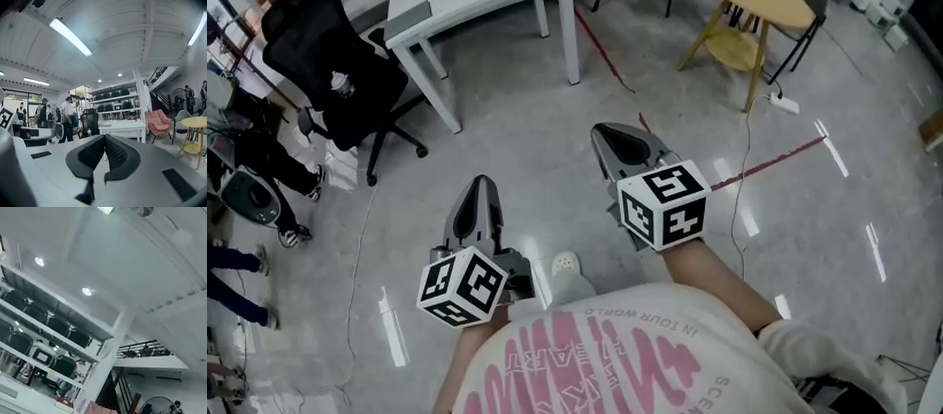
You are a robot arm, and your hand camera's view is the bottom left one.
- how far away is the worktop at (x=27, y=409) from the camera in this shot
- That's 32.6 in.
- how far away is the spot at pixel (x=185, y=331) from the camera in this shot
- That's 128.9 in.
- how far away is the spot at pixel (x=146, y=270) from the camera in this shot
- That's 105.5 in.
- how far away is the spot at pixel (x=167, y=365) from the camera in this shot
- That's 203.9 in.
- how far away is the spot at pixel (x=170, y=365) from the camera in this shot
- That's 199.1 in.
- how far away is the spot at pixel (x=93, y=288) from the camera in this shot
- That's 127.4 in.
